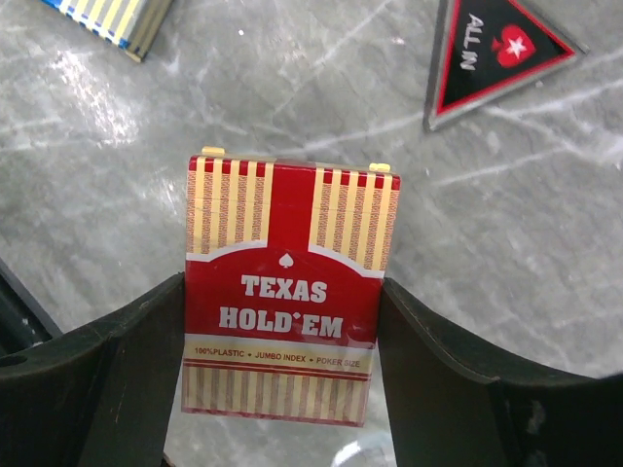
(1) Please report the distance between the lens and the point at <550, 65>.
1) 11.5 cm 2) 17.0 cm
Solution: 2
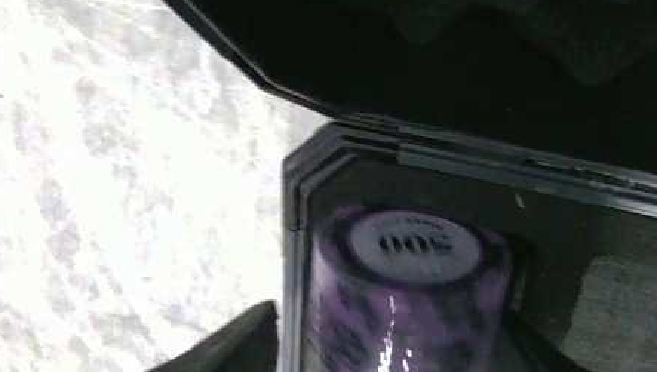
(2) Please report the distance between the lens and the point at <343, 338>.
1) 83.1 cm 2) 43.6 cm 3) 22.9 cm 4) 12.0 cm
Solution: 4
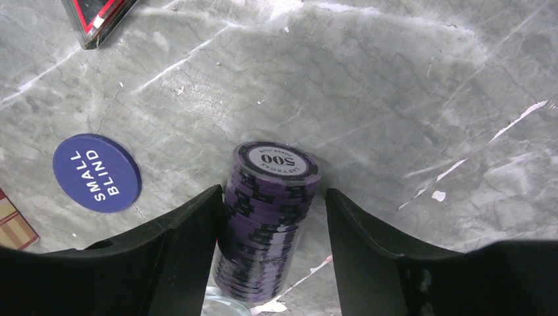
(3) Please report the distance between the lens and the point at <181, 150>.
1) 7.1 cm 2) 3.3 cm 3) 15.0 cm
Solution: 3
